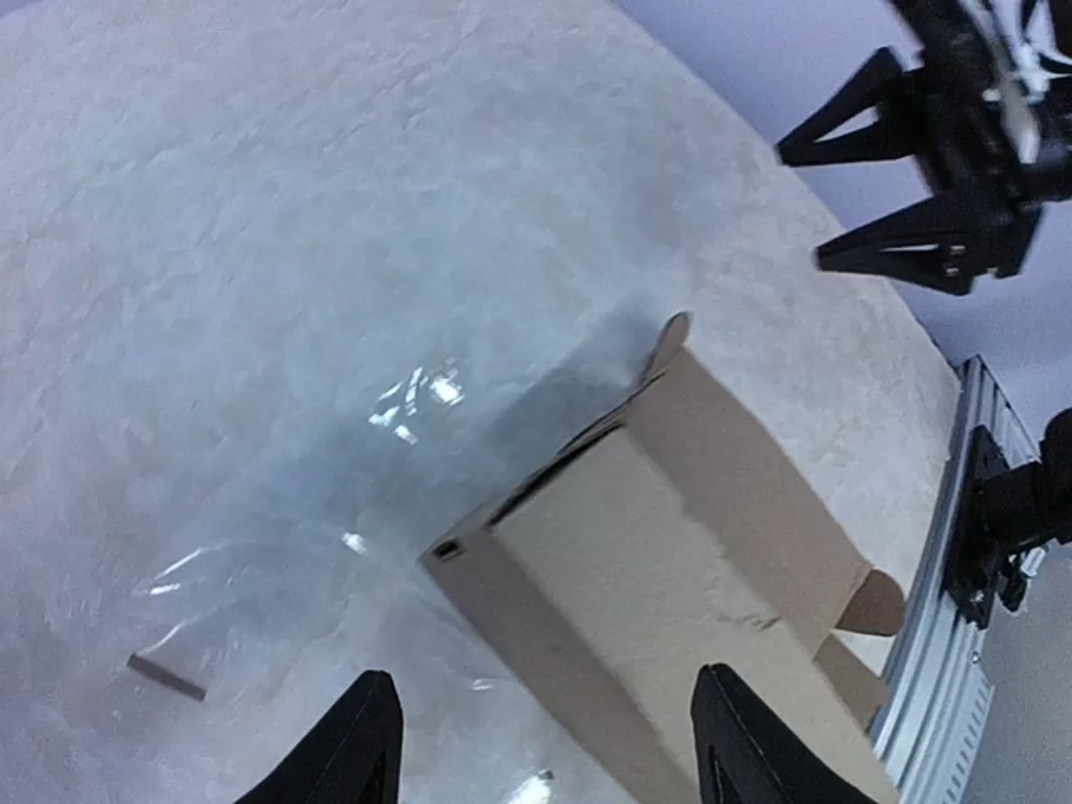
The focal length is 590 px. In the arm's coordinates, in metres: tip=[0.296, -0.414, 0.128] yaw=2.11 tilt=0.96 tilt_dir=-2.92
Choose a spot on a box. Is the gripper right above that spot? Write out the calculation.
Box: pixel (672, 548)
Where the gripper would land: (404, 677)
Offset right in the picture: about 0.054 m
Offset up in the picture: about 0.035 m
Picture right, in the arm's axes = (cos(yaw), sin(yaw)) = (cos(2.11), sin(2.11)) = (-0.513, 0.858)
Picture up, in the arm's axes = (-sin(yaw), cos(yaw)) = (-0.858, -0.513)
Move = offset right * picture right + offset up * picture up = 0.054 * (-0.513, 0.858) + 0.035 * (-0.858, -0.513) = (-0.058, 0.028) m
Target = tip + move = (0.296, -0.414) + (-0.058, 0.028) = (0.238, -0.386) m
Length of the move = sqrt((-0.058)^2 + 0.028^2) = 0.064 m
Lined up (within 0.02 m)? 0.064 >= 0.02, so no
